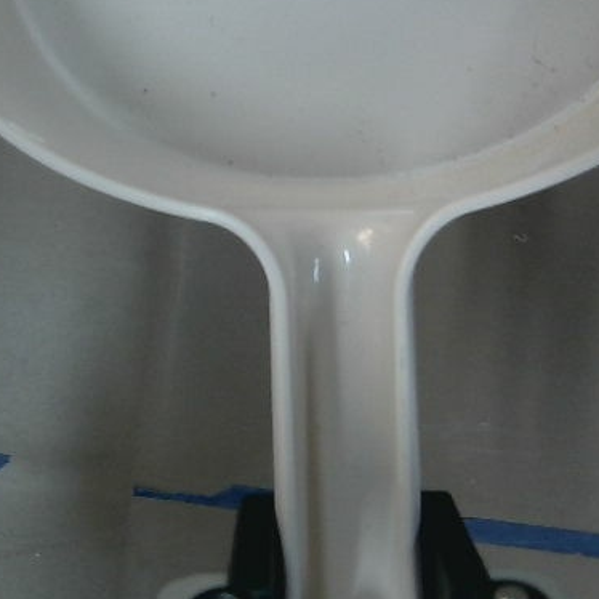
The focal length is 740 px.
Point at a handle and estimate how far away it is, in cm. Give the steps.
Position in the image: (346, 466)
Endpoints: (274, 434), (417, 433)
Size in pixels = √((417 − 274)² + (434 − 433)²) = 143 px
Physical size ≈ 2.9 cm
Depth = focal length × physical size ÷ size in pixels = 740 × 2.9 ÷ 143 = 15.0 cm
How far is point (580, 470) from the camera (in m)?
0.28
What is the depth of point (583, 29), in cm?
20.1
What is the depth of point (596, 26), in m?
0.20
